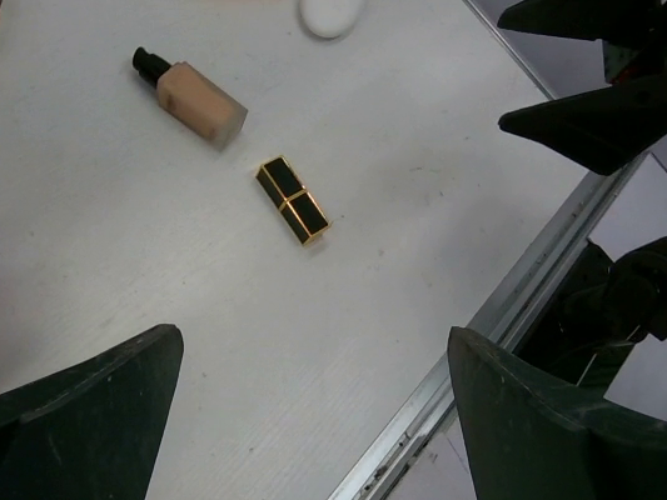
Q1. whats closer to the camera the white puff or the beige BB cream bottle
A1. beige BB cream bottle

